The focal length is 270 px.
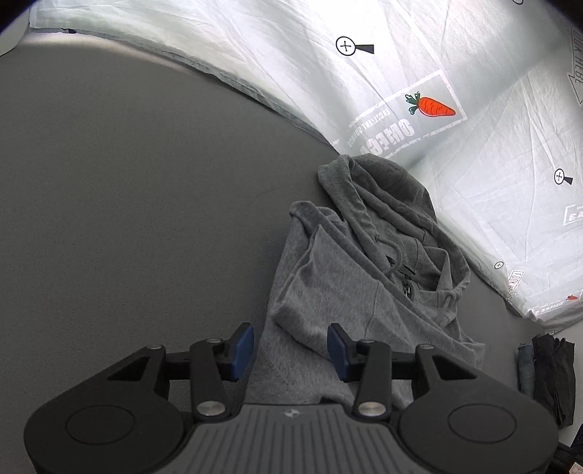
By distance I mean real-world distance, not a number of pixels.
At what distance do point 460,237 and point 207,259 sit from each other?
50.8cm

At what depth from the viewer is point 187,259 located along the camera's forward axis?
187 millimetres

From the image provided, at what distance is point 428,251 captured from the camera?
1.223ft

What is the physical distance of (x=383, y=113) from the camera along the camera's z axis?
12.99 inches

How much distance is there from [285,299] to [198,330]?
0.062 m

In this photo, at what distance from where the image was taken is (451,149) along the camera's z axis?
13.21 inches

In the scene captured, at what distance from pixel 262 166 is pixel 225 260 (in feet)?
0.427

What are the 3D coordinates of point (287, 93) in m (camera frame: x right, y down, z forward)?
(-0.004, -0.239, 0.325)

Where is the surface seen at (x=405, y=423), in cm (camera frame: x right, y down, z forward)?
(2.7, 3.7, 5.2)

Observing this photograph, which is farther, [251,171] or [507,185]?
[507,185]

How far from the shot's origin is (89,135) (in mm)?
179

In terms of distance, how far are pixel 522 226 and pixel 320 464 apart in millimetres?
599

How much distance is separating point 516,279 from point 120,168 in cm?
86.2

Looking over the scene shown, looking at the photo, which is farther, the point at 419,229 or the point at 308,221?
the point at 419,229

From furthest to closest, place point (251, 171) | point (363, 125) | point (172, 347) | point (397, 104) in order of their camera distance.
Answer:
point (363, 125) → point (397, 104) → point (251, 171) → point (172, 347)

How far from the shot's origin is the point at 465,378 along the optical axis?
2.79 inches

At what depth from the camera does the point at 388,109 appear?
1.053 feet

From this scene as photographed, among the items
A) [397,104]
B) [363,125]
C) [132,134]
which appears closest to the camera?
[132,134]

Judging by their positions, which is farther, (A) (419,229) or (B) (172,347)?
(A) (419,229)

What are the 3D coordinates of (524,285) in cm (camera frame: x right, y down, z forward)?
(67.3, 5.8, 56.9)

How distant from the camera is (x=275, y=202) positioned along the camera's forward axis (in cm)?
26.5

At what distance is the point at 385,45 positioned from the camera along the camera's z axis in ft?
0.801

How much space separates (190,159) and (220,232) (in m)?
0.085
